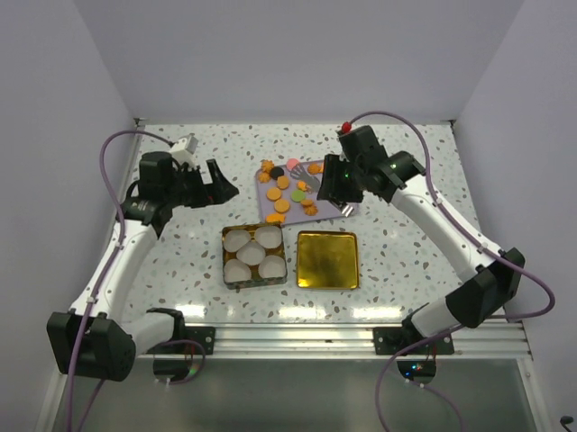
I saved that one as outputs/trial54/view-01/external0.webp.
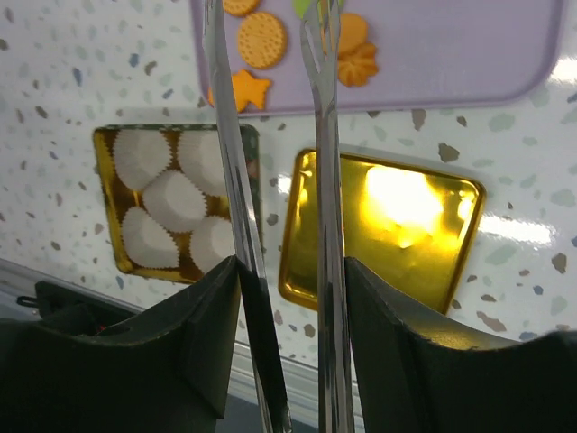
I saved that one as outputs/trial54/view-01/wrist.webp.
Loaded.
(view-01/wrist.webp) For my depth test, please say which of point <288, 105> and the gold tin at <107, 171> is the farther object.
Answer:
gold tin at <107, 171>
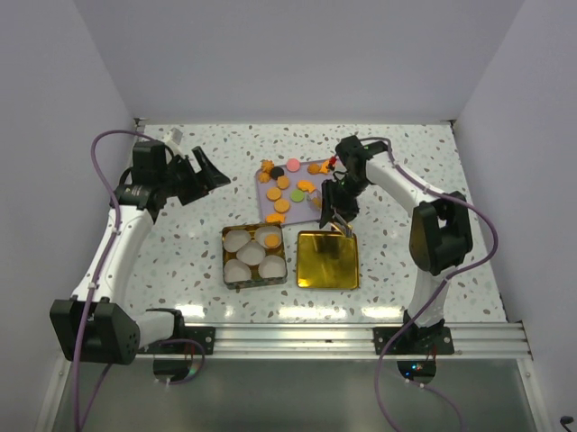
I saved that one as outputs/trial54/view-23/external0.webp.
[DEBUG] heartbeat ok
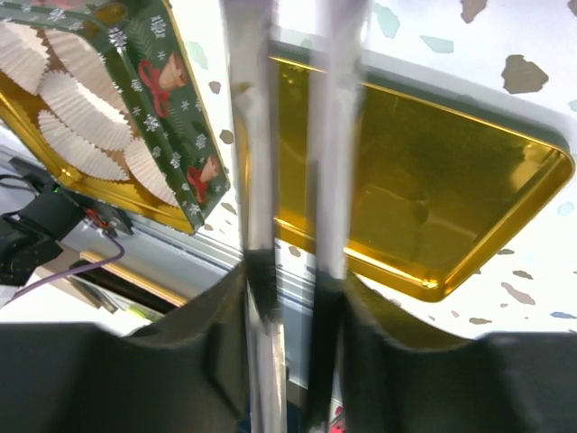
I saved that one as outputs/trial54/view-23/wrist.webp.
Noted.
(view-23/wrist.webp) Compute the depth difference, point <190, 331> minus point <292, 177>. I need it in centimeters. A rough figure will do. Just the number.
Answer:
-19
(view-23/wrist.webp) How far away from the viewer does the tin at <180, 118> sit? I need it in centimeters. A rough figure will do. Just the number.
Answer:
23
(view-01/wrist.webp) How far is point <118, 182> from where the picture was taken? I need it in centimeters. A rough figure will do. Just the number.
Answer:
40
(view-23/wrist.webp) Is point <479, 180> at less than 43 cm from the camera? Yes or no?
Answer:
yes
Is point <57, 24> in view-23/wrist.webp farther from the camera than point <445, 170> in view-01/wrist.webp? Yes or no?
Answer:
no
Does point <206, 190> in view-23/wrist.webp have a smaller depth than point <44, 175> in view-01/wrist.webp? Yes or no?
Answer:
yes
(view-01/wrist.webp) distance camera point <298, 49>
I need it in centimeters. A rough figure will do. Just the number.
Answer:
32
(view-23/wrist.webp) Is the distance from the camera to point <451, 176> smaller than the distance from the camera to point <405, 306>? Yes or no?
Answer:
yes
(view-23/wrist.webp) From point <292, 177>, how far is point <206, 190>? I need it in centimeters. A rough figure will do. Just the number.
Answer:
7
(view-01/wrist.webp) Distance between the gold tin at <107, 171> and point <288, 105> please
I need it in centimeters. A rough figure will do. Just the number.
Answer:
22
